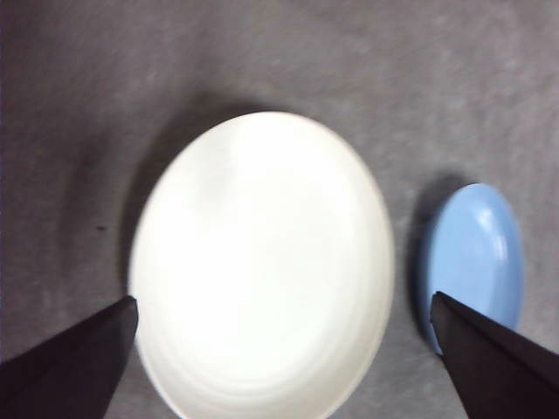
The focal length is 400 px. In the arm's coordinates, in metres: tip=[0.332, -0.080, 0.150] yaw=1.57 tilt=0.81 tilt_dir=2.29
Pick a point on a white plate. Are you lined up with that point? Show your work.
White plate: pixel (260, 265)
Spot straight below the gripper: (156, 290)
Offset right in the image ≈ 0.073 m
Offset up in the image ≈ 0.013 m
Image right, in the arm's axes = (cos(yaw), sin(yaw)) = (cos(1.57), sin(1.57)) = (0.001, 1.000)
Image up, in the arm's axes = (-sin(yaw), cos(yaw)) = (-1.000, 0.001)
Move = offset right × image right + offset up × image up = 0.073 × (0.001, 1.000) + 0.013 × (-1.000, 0.001) = (-0.013, 0.073) m
New position = tip + move = (0.332, -0.080) + (-0.013, 0.073) = (0.319, -0.007) m
Distance to move = √((-0.013)² + 0.073²) = 0.074 m
Lined up (within 0.02 m)? 0.074 ≥ 0.02, so no
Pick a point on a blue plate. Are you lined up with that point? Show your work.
Blue plate: pixel (472, 261)
Spot straight below the gripper: (156, 290)
Offset right in the image ≈ 0.351 m
Offset up in the image ≈ 0.015 m
Image right, in the arm's axes = (cos(yaw), sin(yaw)) = (cos(1.57), sin(1.57)) = (0.001, 1.000)
Image up, in the arm's axes = (-sin(yaw), cos(yaw)) = (-1.000, 0.001)
Move = offset right × image right + offset up × image up = 0.351 × (0.001, 1.000) + 0.015 × (-1.000, 0.001) = (-0.015, 0.351) m
New position = tip + move = (0.332, -0.080) + (-0.015, 0.351) = (0.317, 0.271) m
Distance to move = √((-0.015)² + 0.351²) = 0.351 m
Lined up (within 0.02 m)? 0.351 ≥ 0.02, so no
